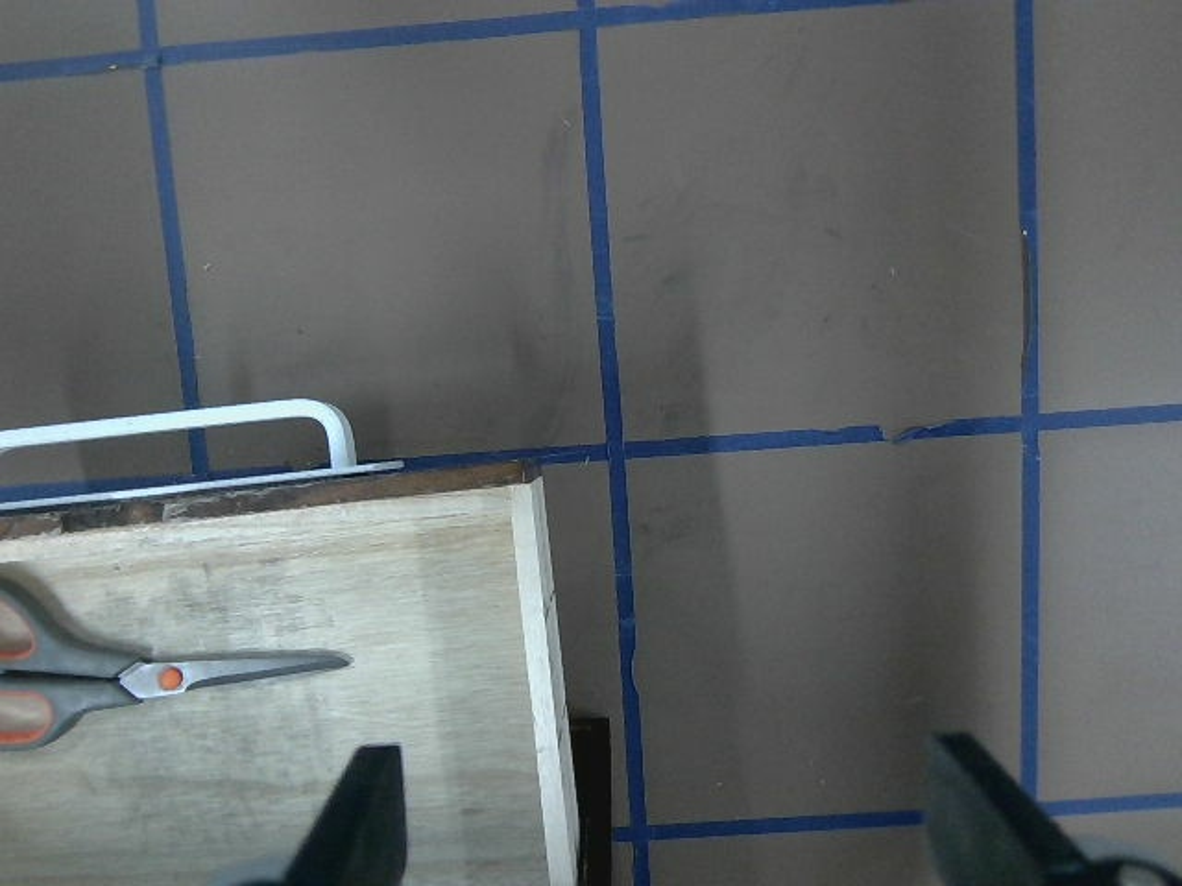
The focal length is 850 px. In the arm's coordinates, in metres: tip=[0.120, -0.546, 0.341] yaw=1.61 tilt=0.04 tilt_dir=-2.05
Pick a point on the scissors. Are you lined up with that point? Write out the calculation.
Scissors: pixel (60, 678)
Going straight down, the gripper lands at: (635, 497)
Error right in the picture: about -0.274 m
Error up in the picture: about -0.066 m
Picture right, in the arm's axes = (cos(yaw), sin(yaw)) = (cos(1.61), sin(1.61)) = (-0.039, 0.999)
Picture up, in the arm's axes = (-sin(yaw), cos(yaw)) = (-0.999, -0.039)
Move = error right * picture right + error up * picture up = -0.274 * (-0.039, 0.999) + (-0.066) * (-0.999, -0.039) = (0.077, -0.271) m
Target = tip + move = (0.120, -0.546) + (0.077, -0.271) = (0.197, -0.817) m
Distance to move = sqrt(0.077^2 + (-0.271)^2) = 0.282 m
Lined up (within 0.02 m)? 0.282 >= 0.02, so no
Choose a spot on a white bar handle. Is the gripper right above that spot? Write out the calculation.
White bar handle: pixel (277, 410)
Going straight down, the gripper lands at: (635, 497)
Error right in the picture: about -0.159 m
Error up in the picture: about 0.059 m
Picture right, in the arm's axes = (cos(yaw), sin(yaw)) = (cos(1.61), sin(1.61)) = (-0.039, 0.999)
Picture up, in the arm's axes = (-sin(yaw), cos(yaw)) = (-0.999, -0.039)
Move = error right * picture right + error up * picture up = -0.159 * (-0.039, 0.999) + 0.059 * (-0.999, -0.039) = (-0.053, -0.161) m
Target = tip + move = (0.120, -0.546) + (-0.053, -0.161) = (0.067, -0.707) m
Distance to move = sqrt((-0.053)^2 + (-0.161)^2) = 0.169 m
Lined up (within 0.02 m)? 0.169 >= 0.02, so no
